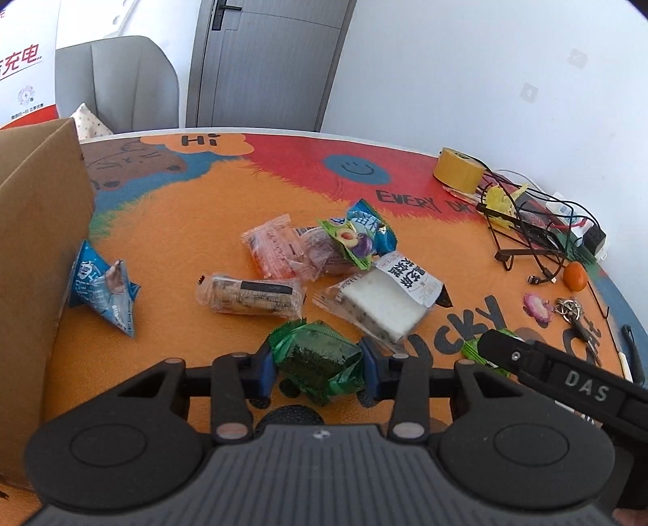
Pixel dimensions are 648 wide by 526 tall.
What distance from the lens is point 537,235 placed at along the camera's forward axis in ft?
1.32

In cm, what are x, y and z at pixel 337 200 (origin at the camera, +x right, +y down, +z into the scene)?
(1.8, -7.4, 30.8)

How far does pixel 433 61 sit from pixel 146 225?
114.8 cm

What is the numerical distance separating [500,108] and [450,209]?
24.06 inches

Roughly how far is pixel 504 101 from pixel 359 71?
0.95m

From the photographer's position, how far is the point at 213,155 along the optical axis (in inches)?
12.84

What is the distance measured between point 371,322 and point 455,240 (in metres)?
0.19

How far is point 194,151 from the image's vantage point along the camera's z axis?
0.33 m

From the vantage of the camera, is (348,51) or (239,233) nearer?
(239,233)

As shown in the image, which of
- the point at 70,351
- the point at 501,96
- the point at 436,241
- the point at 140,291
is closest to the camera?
the point at 70,351

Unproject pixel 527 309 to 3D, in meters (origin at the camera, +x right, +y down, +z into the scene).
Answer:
(0.212, 0.039, 0.254)

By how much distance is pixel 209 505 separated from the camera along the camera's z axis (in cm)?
3.7

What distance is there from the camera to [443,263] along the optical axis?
10.69 inches

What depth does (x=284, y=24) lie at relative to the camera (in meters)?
1.27

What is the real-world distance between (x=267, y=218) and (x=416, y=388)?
209 mm

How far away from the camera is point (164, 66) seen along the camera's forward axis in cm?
59.3

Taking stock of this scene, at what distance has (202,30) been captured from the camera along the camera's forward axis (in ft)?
3.76

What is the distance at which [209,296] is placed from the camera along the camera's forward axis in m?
0.16

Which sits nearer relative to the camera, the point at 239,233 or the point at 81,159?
the point at 81,159

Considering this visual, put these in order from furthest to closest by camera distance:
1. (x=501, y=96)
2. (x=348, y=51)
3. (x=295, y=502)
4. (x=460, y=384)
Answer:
(x=348, y=51), (x=501, y=96), (x=460, y=384), (x=295, y=502)

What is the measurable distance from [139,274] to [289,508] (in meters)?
0.19

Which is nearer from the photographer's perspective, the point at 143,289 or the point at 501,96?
the point at 143,289

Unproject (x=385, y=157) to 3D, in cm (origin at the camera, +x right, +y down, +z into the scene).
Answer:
(10.4, -18.2, 45.1)
